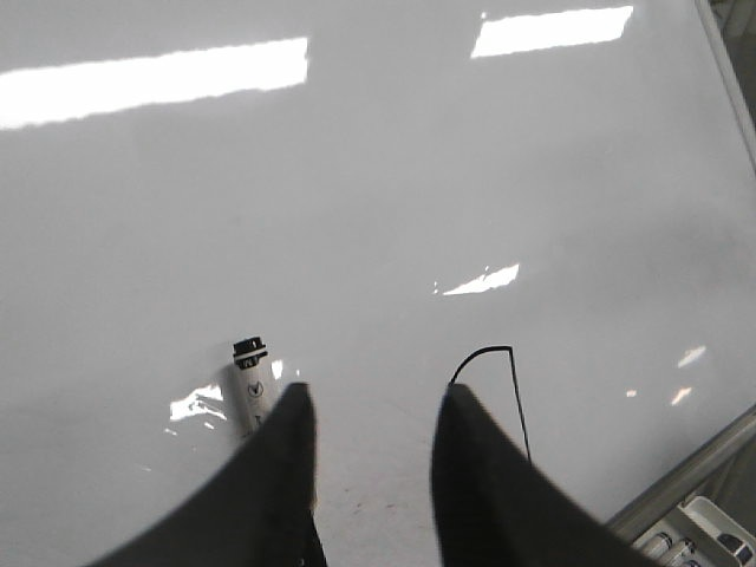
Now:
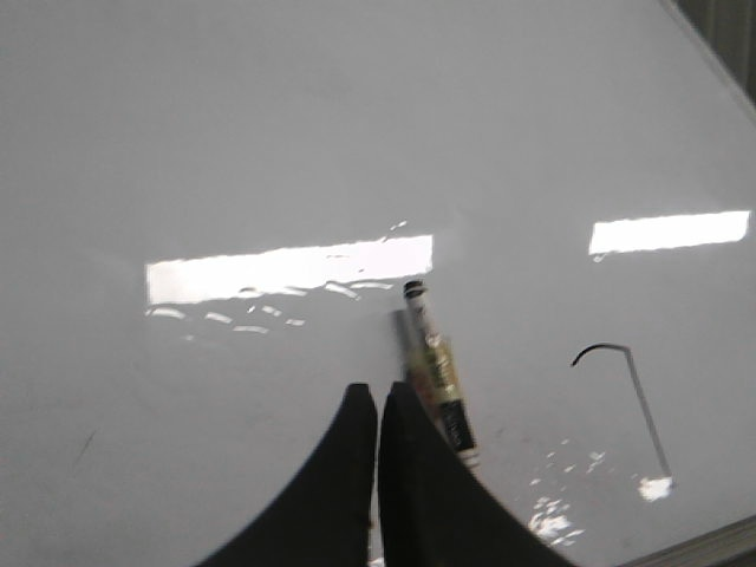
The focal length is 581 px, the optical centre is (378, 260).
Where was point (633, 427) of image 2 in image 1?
hidden
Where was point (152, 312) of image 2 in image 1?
out of view
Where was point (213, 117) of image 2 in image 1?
out of view
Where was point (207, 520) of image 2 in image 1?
out of view
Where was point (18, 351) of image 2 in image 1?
out of view
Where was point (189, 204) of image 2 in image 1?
out of view
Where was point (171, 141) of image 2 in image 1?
out of view
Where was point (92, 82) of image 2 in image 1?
out of view
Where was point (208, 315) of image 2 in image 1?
out of view
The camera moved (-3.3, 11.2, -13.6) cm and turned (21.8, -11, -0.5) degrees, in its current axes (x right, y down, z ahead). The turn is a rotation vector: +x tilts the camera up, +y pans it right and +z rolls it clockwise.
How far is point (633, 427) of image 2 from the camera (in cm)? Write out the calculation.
Match in image 1: hidden, so can't triangulate
Depth ≈ 39.8 cm
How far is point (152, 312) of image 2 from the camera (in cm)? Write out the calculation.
Match in image 1: out of view, so can't triangulate
Depth ≈ 33.0 cm
